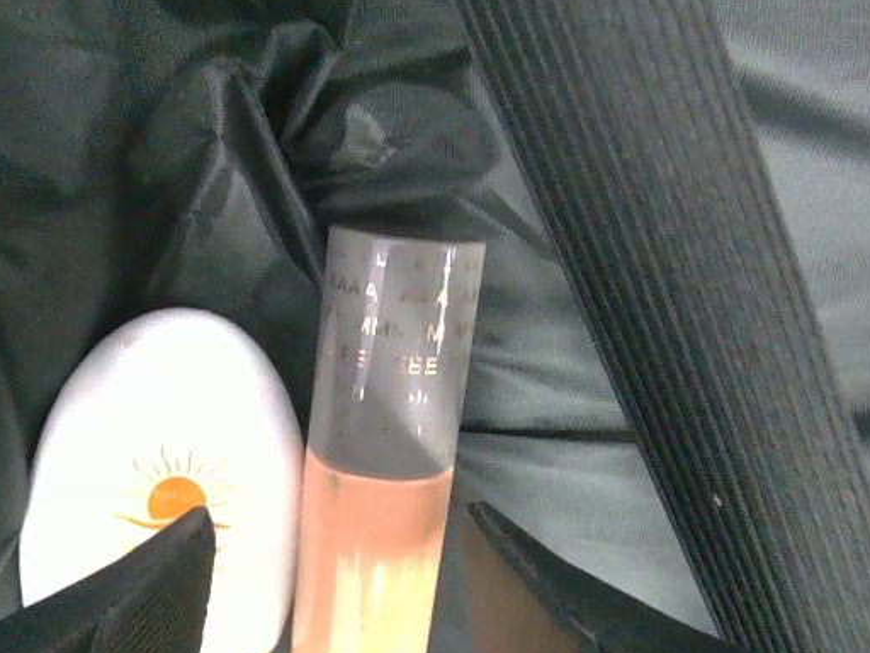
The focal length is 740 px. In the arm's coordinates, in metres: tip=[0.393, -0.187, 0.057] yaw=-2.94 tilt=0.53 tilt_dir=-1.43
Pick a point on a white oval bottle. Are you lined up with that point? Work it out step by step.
White oval bottle: pixel (157, 439)
Spot straight below the gripper: (332, 501)
Gap right in the picture ≈ -0.035 m
Gap up in the picture ≈ 0.013 m
Picture right, in the arm's axes = (cos(yaw), sin(yaw)) = (cos(-2.94), sin(-2.94)) = (-0.980, -0.200)
Picture up, in the arm's axes = (-sin(yaw), cos(yaw)) = (0.200, -0.980)
Move = gap right * picture right + gap up * picture up = -0.035 * (-0.980, -0.200) + 0.013 * (0.200, -0.980) = (0.037, -0.006) m
Target = tip + move = (0.393, -0.187) + (0.037, -0.006) = (0.430, -0.193) m
Distance to move = sqrt(0.037^2 + (-0.006)^2) = 0.037 m
Lined up (within 0.02 m)? 0.037 >= 0.02, so no
